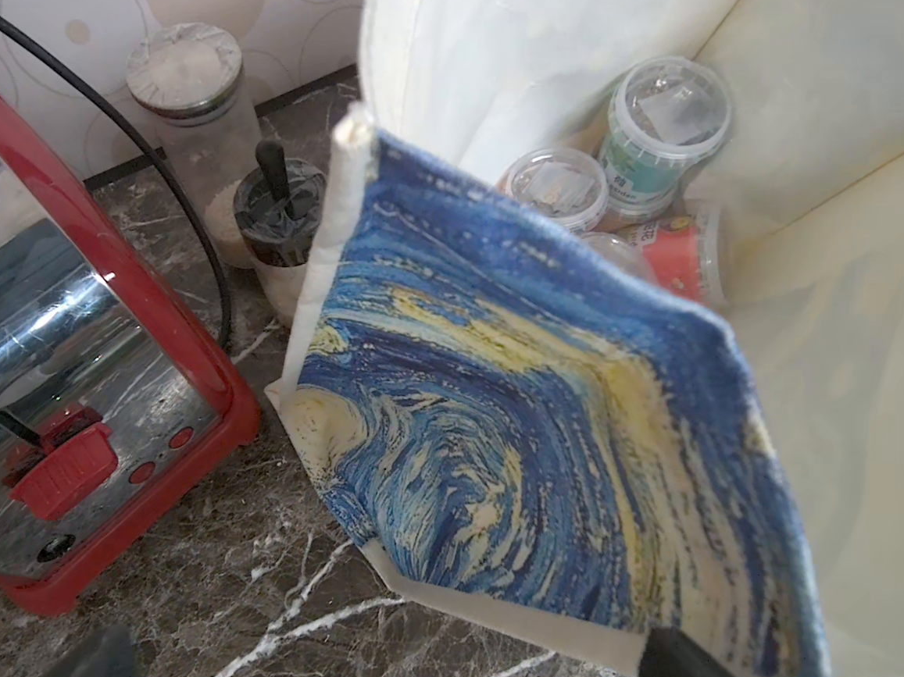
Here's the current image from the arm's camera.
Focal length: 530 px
To centre the pale lid seen at (184, 69) by extending the frame, which side should I extend, left or right?
Answer: left
Measuring the black-capped bottle seen at (282, 204)'s sideways offset from the gripper along the camera's left-to-right axis, is it negative or positive?
Answer: negative
Which vertical edge of the frame is not the closest one to the pale lid seen at (184, 69), right or left?
Answer: right
As the camera sees it, are both 'the gripper isn't left of the black-capped bottle seen at (282, 204)' and 'the black-capped bottle seen at (282, 204) isn't right of the gripper' true?
Answer: yes
